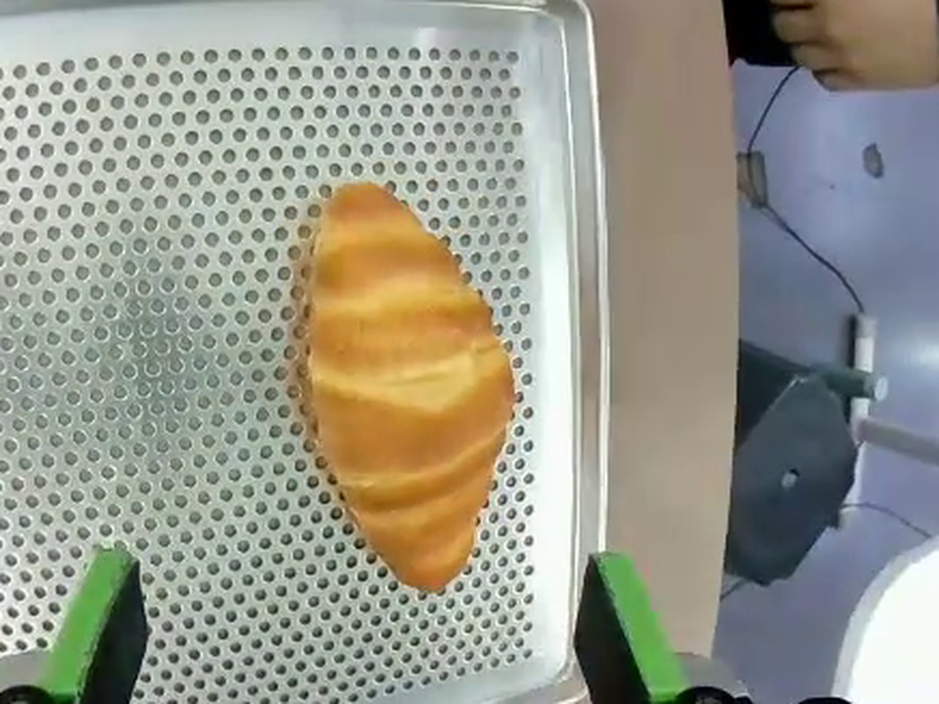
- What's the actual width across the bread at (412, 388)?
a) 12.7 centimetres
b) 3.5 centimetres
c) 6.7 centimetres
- c) 6.7 centimetres
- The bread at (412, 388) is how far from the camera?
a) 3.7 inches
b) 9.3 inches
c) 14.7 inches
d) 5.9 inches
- b) 9.3 inches
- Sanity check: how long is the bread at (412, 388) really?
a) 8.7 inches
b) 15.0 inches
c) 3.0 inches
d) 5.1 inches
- d) 5.1 inches
